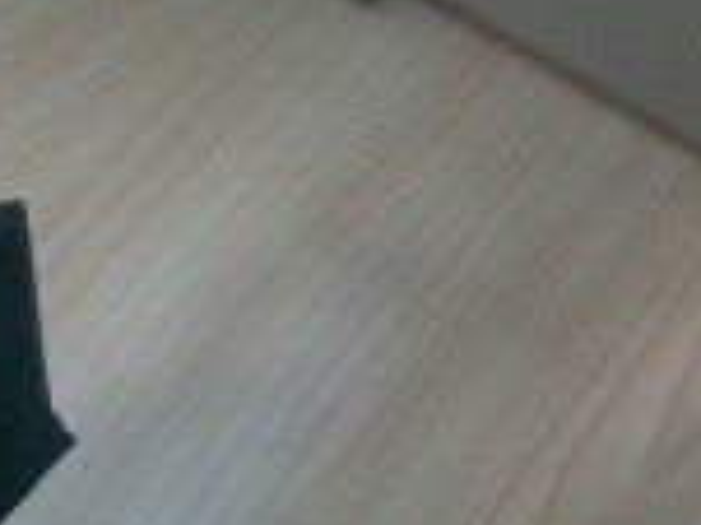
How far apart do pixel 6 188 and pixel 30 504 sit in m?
0.068

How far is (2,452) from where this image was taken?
8.3 centimetres

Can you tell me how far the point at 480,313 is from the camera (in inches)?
7.39

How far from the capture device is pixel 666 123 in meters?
0.195

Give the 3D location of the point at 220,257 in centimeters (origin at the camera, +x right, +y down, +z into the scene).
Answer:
(-2.5, -0.1, 20.1)

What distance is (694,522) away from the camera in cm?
16.5

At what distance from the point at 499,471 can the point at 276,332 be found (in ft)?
0.161

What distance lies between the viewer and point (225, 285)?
0.198 meters

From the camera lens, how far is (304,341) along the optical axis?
19.1cm

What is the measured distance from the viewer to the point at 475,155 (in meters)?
0.203

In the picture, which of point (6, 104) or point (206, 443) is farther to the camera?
point (6, 104)

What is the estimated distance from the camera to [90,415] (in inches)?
7.50

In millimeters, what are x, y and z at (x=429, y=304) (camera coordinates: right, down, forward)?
(15, 8, 190)

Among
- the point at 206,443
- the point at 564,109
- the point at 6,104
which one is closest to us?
the point at 206,443

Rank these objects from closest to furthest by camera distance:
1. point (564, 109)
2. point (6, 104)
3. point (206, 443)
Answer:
point (206, 443) → point (564, 109) → point (6, 104)

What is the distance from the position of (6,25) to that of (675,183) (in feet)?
0.507

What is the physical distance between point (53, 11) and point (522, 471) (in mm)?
150

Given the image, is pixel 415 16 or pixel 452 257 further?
pixel 415 16

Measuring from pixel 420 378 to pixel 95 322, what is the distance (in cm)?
6.4

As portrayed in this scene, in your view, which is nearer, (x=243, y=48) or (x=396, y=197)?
(x=396, y=197)

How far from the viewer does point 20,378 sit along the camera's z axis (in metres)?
0.085

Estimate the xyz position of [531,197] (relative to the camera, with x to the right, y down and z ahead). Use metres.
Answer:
(0.036, -0.013, 0.197)
